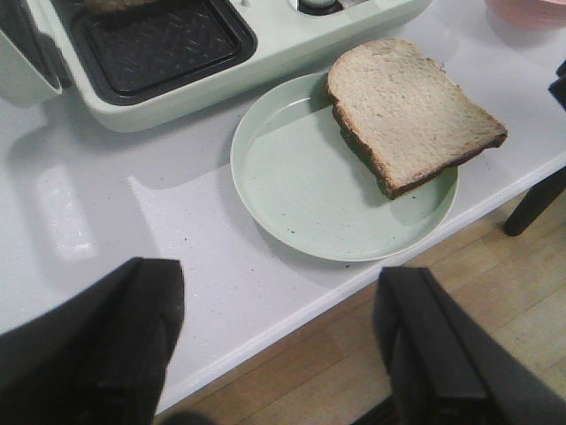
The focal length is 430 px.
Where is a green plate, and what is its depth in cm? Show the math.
Pixel: (302, 181)
Endpoints: (244, 116), (420, 241)
Size in the image = sqrt((420 - 244)^2 + (241 - 116)^2) = 216 px
Real size ≈ 17.7 cm
Distance from the camera = focal length * real size / size in the image = 430 * 17.7 / 216 = 35.2 cm
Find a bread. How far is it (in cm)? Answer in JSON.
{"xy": [409, 123], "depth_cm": 36.0}
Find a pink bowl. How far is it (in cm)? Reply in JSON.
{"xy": [527, 13], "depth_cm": 42.1}
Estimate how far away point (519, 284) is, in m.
1.16
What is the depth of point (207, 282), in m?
0.32
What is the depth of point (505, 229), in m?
1.23
